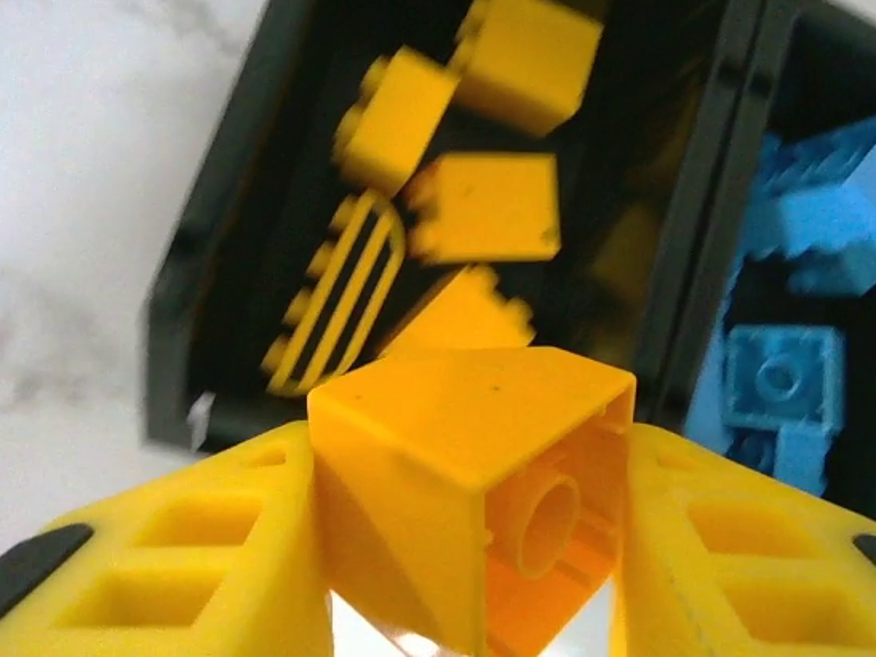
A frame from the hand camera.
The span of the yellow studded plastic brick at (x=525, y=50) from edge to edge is 1.9 in.
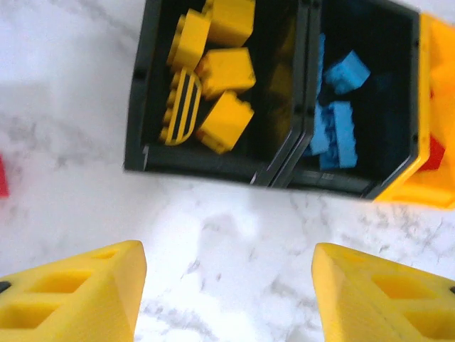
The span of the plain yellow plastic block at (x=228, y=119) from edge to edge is 1.2 in.
